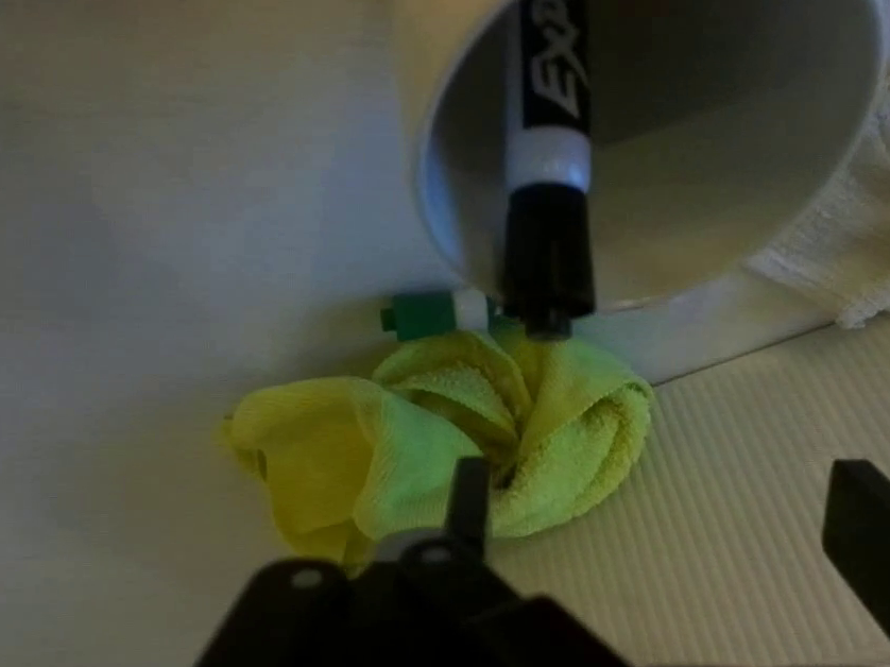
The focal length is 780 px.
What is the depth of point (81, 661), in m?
0.55
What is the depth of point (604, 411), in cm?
32.9
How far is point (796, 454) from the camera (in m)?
0.36
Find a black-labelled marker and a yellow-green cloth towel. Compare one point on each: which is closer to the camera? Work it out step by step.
Black-labelled marker: at (546, 258), depth ~ 13.9 cm
Yellow-green cloth towel: at (353, 442), depth ~ 30.3 cm
Comparison: 13.9 < 30.3
Closer: black-labelled marker
